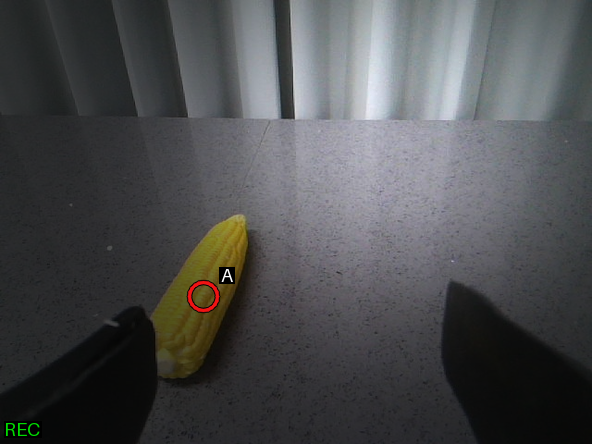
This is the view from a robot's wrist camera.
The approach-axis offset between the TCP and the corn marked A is 19.2 cm.
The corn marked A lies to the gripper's left.
